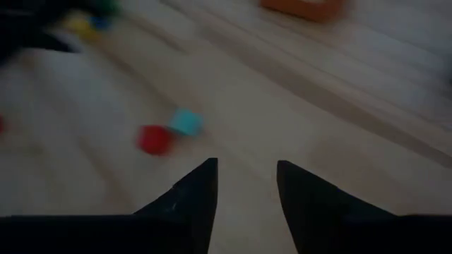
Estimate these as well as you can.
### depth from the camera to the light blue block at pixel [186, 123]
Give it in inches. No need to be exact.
12 inches

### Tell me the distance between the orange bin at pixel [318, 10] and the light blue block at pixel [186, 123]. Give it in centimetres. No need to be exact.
24 centimetres

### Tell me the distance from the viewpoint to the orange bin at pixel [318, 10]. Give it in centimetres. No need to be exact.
32 centimetres

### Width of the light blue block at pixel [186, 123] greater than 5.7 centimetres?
No

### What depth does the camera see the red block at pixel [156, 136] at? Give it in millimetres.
282 millimetres

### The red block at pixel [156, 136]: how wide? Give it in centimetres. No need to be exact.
4 centimetres

